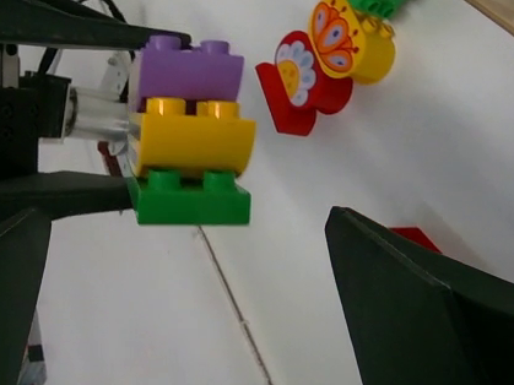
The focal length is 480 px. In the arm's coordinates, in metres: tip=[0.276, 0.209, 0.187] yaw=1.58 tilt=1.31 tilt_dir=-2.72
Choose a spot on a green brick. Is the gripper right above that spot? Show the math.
Green brick: pixel (167, 198)
Spot straight below the gripper: (497, 233)
Error right in the picture: about 0.014 m (measured parallel to the ground, though from here the point appears left of the landing spot)
Error up in the picture: about 0.004 m
Picture right, in the arm's axes = (cos(yaw), sin(yaw)) = (cos(1.58), sin(1.58)) = (-0.009, 1.000)
Picture up, in the arm's axes = (-sin(yaw), cos(yaw)) = (-1.000, -0.009)
Move = error right * picture right + error up * picture up = 0.014 * (-0.009, 1.000) + 0.004 * (-1.000, -0.009) = (-0.004, 0.014) m
Target = tip + move = (0.276, 0.209) + (-0.004, 0.014) = (0.272, 0.223) m
Length of the move = sqrt((-0.004)^2 + 0.014^2) = 0.015 m
Lined up (within 0.02 m)? 0.015 < 0.02, so yes
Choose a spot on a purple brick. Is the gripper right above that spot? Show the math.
Purple brick: pixel (203, 74)
Spot straight below the gripper: (497, 233)
Error right in the picture: about 0.012 m (measured parallel to the ground, though from here the point appears left of the landing spot)
Error up in the picture: about 0.042 m
Picture right, in the arm's axes = (cos(yaw), sin(yaw)) = (cos(1.58), sin(1.58)) = (-0.009, 1.000)
Picture up, in the arm's axes = (-sin(yaw), cos(yaw)) = (-1.000, -0.009)
Move = error right * picture right + error up * picture up = 0.012 * (-0.009, 1.000) + 0.042 * (-1.000, -0.009) = (-0.042, 0.012) m
Target = tip + move = (0.276, 0.209) + (-0.042, 0.012) = (0.234, 0.221) m
Length of the move = sqrt((-0.042)^2 + 0.012^2) = 0.044 m
Lined up (within 0.02 m)? 0.044 >= 0.02, so no
